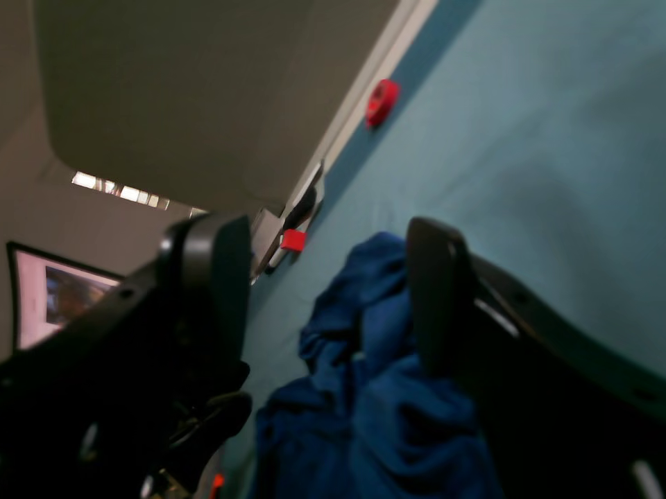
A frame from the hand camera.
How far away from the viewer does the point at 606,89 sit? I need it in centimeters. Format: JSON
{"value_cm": 19.3}

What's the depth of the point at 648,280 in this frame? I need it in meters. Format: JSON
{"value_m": 0.149}

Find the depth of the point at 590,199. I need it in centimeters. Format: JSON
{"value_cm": 18.2}

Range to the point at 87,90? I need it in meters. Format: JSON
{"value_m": 0.591}

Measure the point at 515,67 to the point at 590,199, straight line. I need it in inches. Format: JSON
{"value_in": 5.2}

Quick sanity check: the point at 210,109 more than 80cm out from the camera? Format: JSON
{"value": false}

